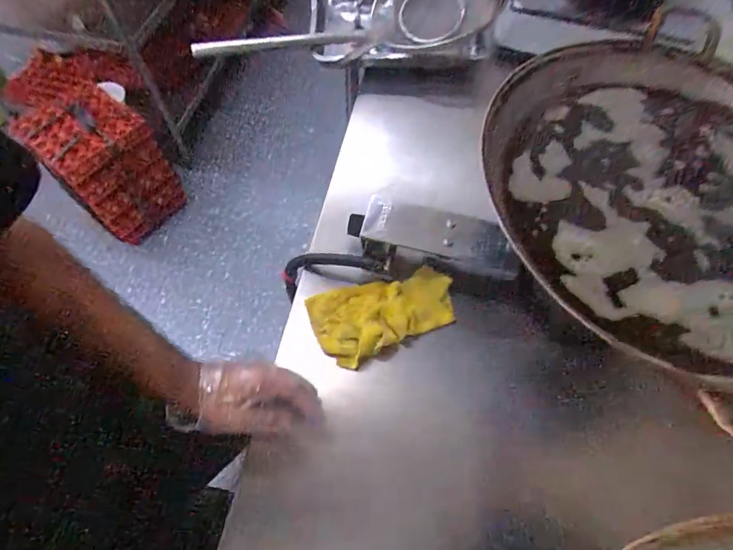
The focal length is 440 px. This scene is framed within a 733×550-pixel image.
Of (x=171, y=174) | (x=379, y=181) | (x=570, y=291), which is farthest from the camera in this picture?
(x=171, y=174)

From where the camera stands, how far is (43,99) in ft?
4.77

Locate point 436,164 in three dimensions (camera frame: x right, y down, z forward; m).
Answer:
(0.172, -0.271, 1.069)

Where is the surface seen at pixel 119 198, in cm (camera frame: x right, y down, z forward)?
(-84.3, -26.0, 148.8)

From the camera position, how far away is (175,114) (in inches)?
62.03

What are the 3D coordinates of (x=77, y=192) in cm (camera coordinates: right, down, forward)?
(-93.4, -26.7, 140.8)

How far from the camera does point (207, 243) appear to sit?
1.59 m

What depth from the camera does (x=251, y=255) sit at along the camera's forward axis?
5.284 feet

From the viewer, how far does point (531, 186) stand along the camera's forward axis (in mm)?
519

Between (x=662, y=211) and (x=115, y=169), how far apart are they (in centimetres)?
151.7

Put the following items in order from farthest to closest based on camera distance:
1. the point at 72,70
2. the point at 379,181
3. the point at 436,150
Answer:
the point at 72,70 → the point at 379,181 → the point at 436,150

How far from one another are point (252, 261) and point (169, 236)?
1.010ft

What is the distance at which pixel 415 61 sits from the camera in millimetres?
857

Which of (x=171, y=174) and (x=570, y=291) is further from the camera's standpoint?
(x=171, y=174)

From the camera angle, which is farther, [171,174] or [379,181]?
[171,174]

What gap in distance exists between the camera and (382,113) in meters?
1.00

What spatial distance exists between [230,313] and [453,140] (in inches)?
37.60

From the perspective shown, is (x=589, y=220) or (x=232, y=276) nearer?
(x=589, y=220)

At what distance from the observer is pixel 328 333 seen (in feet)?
2.10

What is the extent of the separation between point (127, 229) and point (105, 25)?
63.1 cm

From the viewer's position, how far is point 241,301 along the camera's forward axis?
4.982 feet

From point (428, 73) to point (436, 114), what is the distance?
88 mm

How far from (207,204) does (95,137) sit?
17.46 inches
